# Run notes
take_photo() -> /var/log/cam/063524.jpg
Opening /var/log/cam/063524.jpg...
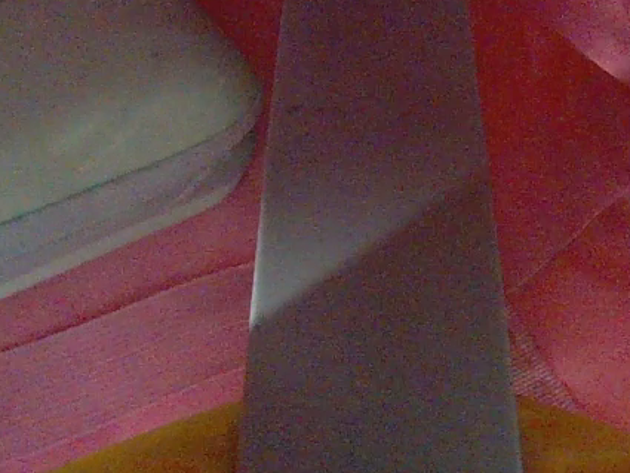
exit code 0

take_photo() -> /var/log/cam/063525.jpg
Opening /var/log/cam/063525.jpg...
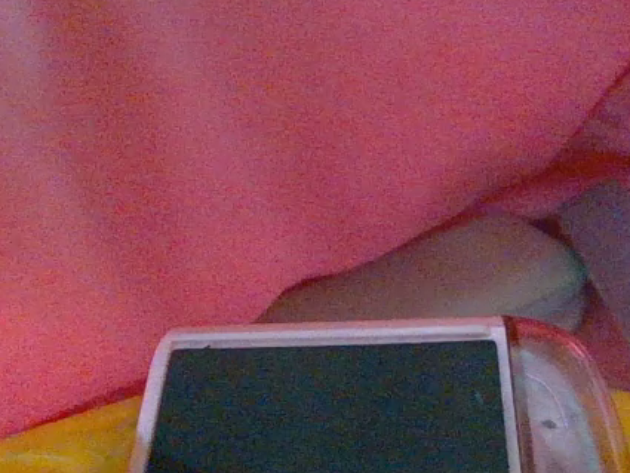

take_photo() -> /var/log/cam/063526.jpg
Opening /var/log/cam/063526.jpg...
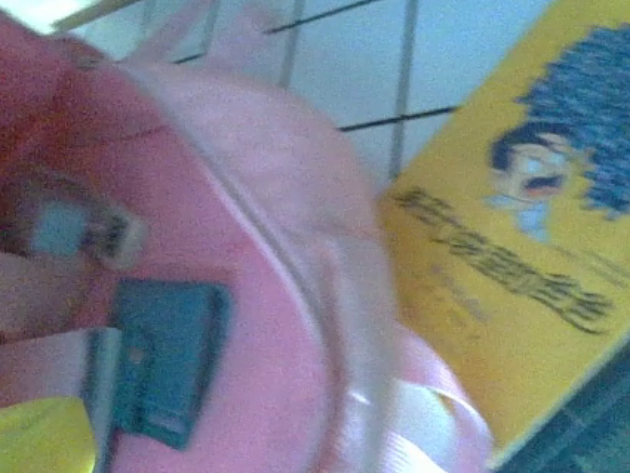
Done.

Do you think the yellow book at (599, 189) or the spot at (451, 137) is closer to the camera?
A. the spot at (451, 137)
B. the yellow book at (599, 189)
B.
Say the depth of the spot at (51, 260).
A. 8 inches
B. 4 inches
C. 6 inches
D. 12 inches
D.
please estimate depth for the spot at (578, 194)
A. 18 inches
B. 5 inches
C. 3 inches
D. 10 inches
D.
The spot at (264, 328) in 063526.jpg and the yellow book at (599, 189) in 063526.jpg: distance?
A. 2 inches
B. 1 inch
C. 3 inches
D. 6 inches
D.
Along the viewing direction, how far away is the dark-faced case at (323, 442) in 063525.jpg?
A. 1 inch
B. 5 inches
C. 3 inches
C.
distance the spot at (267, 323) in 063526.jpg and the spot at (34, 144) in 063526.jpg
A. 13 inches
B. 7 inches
B.
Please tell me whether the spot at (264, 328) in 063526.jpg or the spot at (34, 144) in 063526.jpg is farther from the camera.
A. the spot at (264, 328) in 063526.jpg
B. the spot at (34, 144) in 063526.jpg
B.
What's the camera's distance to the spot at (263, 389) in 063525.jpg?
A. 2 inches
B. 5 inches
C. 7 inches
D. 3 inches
D.
